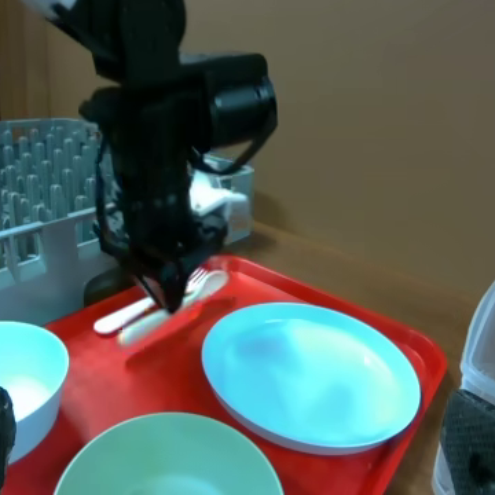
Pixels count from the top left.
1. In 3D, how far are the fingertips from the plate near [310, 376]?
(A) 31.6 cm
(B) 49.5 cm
A
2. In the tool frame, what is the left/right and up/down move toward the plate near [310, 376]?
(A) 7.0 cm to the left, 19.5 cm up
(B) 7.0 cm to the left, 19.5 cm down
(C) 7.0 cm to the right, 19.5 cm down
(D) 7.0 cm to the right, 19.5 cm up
C
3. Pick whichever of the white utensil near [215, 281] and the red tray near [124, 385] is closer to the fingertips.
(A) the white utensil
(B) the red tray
B
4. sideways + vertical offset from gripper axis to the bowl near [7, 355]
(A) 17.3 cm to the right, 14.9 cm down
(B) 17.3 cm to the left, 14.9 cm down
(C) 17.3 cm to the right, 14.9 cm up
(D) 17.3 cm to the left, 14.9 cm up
B
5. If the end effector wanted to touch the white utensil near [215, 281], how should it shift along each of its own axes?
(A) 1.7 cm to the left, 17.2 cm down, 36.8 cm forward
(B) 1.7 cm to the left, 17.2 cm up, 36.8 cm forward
A
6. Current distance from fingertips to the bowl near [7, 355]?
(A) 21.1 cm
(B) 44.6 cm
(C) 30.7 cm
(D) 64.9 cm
C
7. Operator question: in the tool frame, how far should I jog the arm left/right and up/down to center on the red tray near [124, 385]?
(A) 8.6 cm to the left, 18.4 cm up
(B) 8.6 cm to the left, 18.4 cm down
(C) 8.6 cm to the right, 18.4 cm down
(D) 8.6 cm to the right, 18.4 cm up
B
